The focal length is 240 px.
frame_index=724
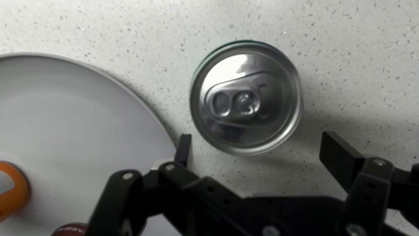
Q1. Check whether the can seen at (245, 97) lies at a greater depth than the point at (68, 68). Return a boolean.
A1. False

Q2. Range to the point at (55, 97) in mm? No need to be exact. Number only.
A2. 221

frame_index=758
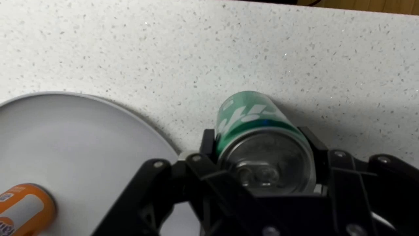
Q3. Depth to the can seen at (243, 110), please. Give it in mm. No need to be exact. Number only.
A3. 164

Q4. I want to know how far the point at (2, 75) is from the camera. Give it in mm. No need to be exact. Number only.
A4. 237

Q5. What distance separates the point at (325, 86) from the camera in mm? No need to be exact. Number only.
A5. 223

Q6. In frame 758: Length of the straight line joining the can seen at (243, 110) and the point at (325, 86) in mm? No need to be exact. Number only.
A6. 105

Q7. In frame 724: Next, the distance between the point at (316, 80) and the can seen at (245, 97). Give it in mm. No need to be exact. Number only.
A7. 126

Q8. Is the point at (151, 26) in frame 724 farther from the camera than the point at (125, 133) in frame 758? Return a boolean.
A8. False

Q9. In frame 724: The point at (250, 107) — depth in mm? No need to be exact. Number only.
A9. 113

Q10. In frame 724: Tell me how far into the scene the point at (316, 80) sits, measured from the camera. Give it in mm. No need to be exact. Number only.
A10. 210

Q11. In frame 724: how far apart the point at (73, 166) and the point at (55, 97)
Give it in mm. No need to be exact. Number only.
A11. 69

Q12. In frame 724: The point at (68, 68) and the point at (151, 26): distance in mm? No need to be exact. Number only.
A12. 82

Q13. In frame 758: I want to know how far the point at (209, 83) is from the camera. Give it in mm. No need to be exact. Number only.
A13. 228

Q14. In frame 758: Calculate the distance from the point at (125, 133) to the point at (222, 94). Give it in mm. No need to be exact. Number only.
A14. 105

